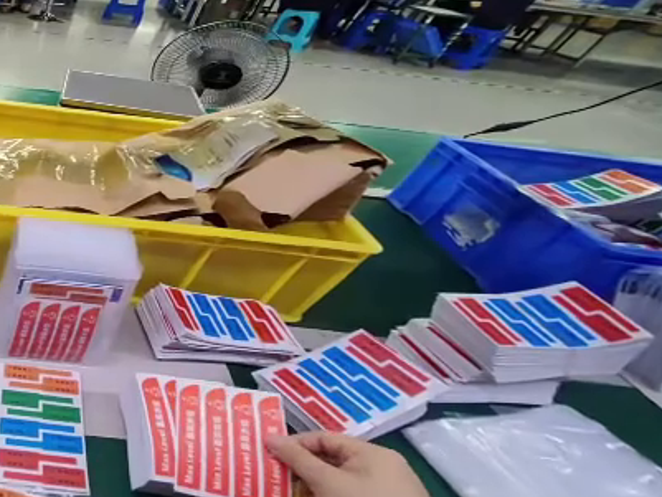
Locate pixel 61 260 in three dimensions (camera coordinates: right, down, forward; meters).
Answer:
(-0.201, 0.025, 0.449)

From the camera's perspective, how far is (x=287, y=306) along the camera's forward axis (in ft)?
2.476

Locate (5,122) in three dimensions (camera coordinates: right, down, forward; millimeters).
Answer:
(-382, -223, 644)

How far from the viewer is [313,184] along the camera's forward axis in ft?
2.025

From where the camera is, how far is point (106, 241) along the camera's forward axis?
489 millimetres

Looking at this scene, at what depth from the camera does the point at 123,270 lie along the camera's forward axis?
1.578 feet

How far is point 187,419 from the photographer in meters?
0.463

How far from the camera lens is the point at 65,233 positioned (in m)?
0.470

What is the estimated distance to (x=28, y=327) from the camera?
46.4 cm

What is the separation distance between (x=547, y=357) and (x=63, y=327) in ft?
1.606

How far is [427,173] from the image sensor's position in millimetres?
1160

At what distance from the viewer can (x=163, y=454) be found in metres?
0.436

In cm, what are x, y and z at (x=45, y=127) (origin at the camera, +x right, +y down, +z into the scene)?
(-33.2, -21.6, 67.6)
